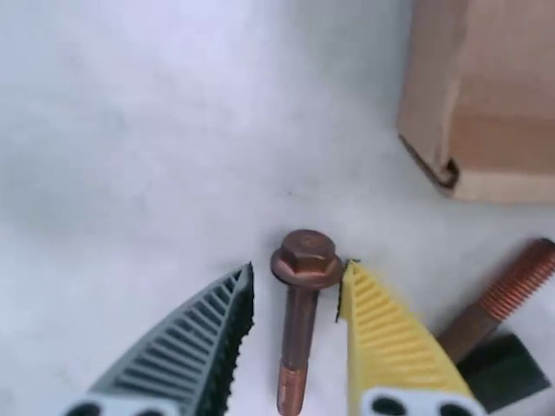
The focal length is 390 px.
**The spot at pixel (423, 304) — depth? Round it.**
around 13 cm

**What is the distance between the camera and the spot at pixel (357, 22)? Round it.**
around 10 cm

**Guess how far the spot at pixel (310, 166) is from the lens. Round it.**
around 12 cm

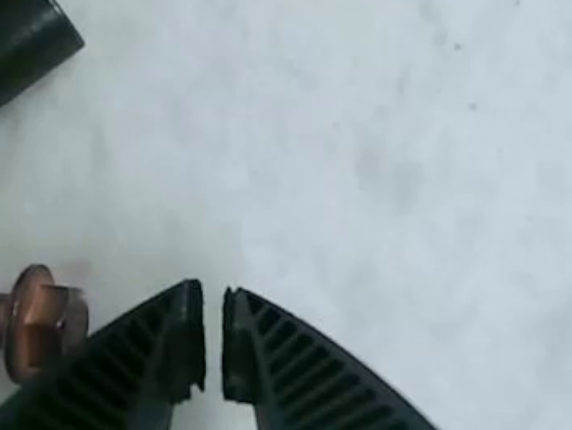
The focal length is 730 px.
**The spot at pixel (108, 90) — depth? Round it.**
around 14 cm

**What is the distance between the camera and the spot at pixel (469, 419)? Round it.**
around 14 cm

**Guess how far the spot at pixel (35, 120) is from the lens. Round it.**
around 14 cm

